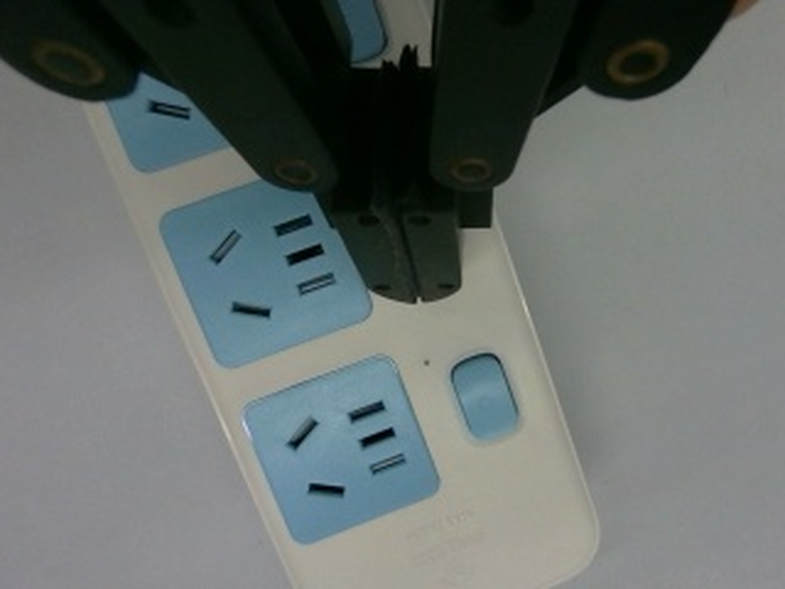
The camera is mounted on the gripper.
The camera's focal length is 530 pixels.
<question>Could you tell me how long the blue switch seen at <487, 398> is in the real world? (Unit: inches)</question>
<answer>0.7 in</answer>
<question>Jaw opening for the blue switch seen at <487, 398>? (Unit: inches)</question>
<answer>0.5 in</answer>
